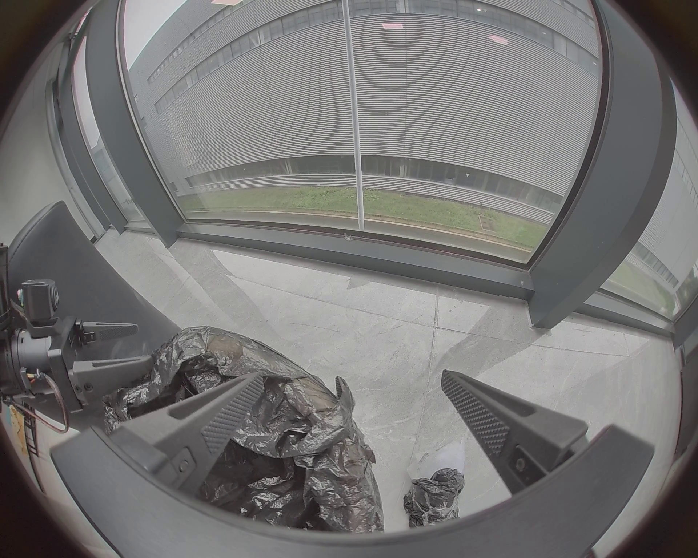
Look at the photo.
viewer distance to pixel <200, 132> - 383mm
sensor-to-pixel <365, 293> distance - 450mm
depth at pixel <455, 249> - 448mm
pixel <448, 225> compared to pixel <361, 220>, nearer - pixel <448, 225>
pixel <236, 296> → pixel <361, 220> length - 401mm
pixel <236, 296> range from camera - 483mm
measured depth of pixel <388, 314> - 410mm
